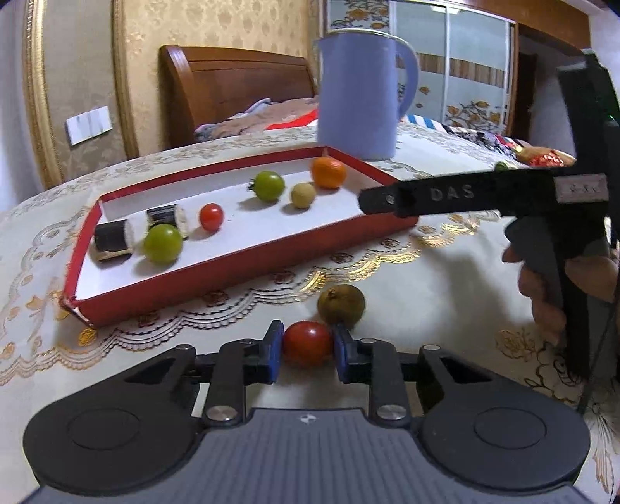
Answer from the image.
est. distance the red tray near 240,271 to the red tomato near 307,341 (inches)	4
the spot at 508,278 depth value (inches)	8
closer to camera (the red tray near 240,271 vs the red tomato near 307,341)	red tomato
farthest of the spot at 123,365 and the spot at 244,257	spot at 244,257
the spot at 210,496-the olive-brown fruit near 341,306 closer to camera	spot at 210,496
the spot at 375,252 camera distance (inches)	10
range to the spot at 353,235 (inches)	10
